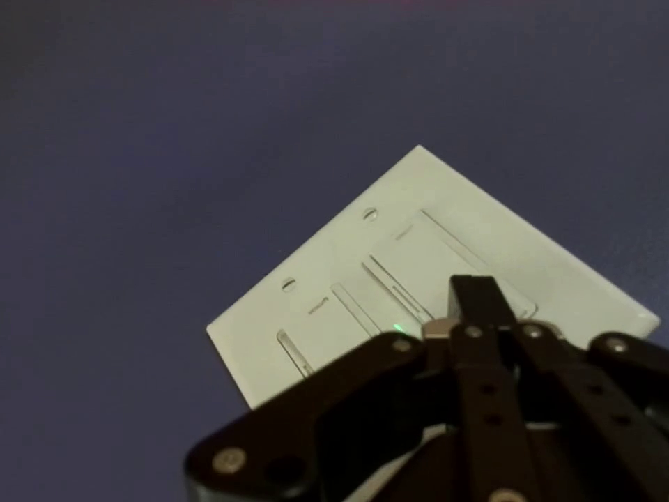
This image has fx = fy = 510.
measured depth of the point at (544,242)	7.2 inches
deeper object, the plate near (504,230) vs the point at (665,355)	the plate near (504,230)
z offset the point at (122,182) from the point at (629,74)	4.0 inches
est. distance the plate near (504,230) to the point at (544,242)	0.6 inches
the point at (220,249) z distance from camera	9.9 inches
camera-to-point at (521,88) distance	8.8 inches
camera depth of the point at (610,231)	7.0 inches
